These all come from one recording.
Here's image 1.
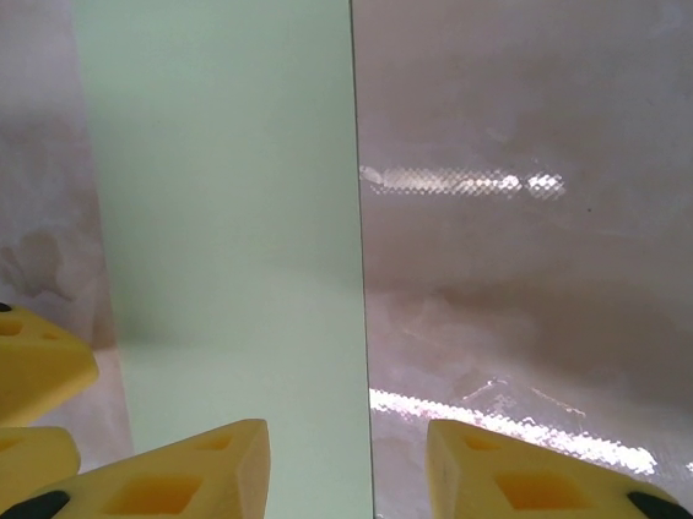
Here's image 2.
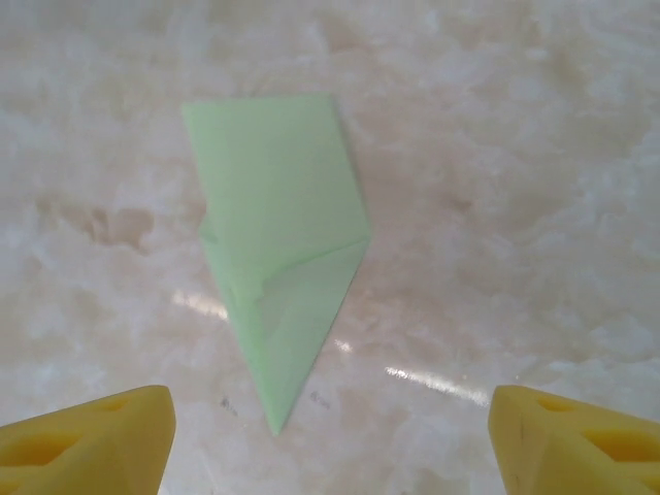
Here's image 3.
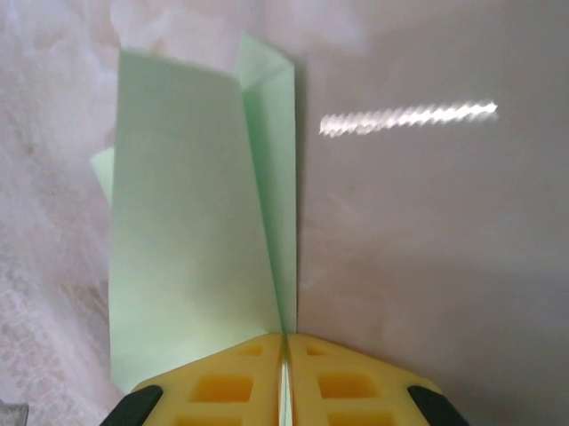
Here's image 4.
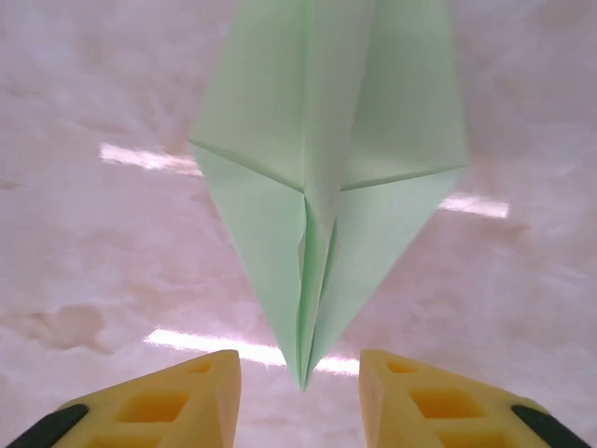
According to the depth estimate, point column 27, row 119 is 16.4cm from the camera.
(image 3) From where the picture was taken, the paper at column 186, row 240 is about 8.7cm away.
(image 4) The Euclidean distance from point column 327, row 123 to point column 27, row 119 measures 13.6cm.
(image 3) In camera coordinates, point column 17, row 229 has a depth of 19.7cm.
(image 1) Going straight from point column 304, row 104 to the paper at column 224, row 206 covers 3.8cm.
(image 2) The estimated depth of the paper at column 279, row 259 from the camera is 25.7cm.
